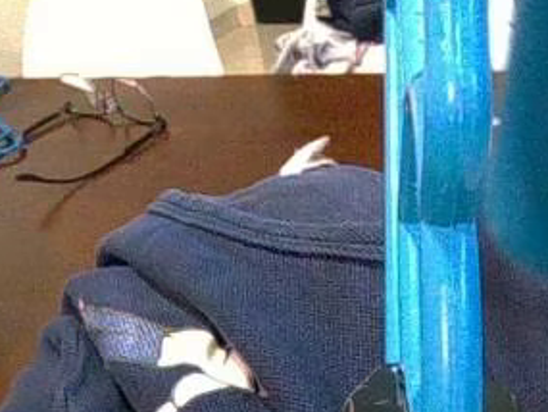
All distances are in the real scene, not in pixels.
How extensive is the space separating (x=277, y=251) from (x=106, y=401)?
0.060 metres

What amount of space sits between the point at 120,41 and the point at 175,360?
0.892m

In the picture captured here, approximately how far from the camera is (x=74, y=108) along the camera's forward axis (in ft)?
2.409

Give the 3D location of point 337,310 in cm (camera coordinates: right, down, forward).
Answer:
(1.6, 2.6, 18.9)

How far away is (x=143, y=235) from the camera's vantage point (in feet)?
0.781

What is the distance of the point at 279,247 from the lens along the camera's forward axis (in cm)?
20.9

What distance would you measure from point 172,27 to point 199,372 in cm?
86.7

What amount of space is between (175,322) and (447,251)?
0.474ft

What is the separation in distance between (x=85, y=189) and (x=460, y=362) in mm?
529

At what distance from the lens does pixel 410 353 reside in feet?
0.260

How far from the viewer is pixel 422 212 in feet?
0.264

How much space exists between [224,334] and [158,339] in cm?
2.3

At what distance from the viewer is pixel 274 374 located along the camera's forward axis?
181mm

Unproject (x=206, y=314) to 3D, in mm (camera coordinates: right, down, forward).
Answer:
(-17, 28, 204)

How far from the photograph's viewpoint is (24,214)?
564mm

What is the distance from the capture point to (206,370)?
0.196 meters

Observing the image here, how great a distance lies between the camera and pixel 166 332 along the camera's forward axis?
0.694 feet

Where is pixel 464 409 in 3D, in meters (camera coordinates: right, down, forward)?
(0.019, 0.020, 0.074)
